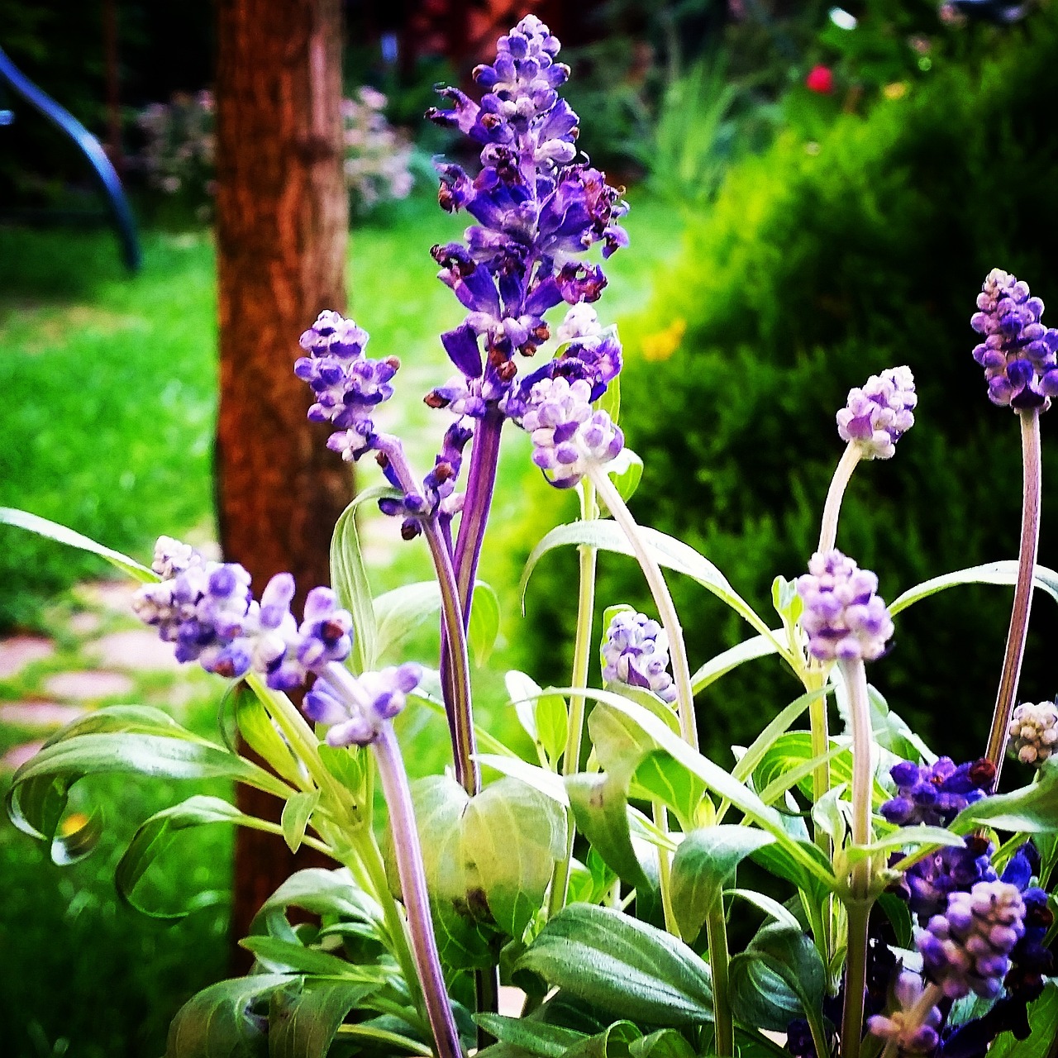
In reality, the flower cluster located at (517, 218) is 0.04 meters wide.
The true length of the flower cluster located at (517, 218), not its pixel size, is 0.08 meters.
